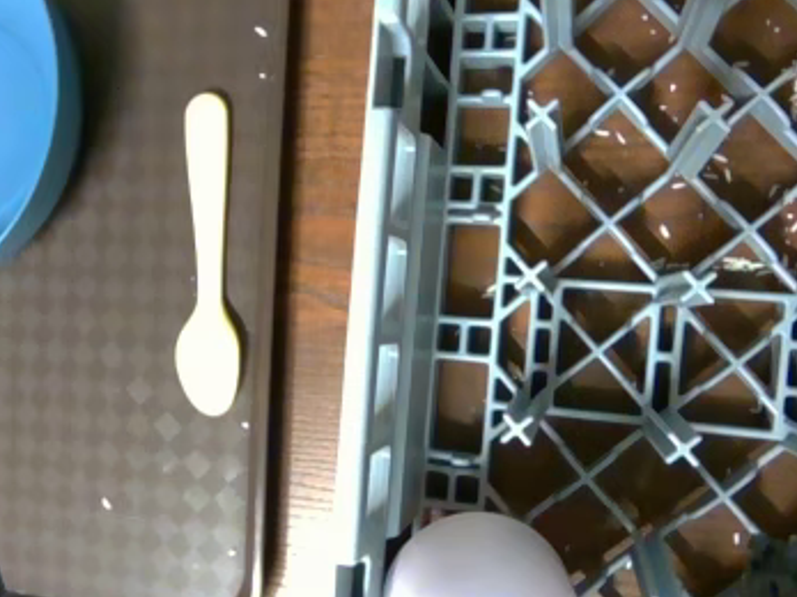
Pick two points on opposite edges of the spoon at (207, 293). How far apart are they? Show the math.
Physical size ≈ 15.9 cm
Edges: (207, 95), (207, 414)
Size in pixels = 414 - 95 = 319 px
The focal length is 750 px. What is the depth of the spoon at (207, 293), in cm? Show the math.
Distance from the camera = focal length · physical size / size in pixels = 750 · 15.9 / 319 = 37.4 cm
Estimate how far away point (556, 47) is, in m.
0.32
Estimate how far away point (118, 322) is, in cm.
39.4
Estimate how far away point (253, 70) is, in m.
0.37
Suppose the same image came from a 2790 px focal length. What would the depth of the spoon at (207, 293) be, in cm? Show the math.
Distance from the camera = focal length · physical size / size in pixels = 2790 · 15.9 / 319 = 139.1 cm
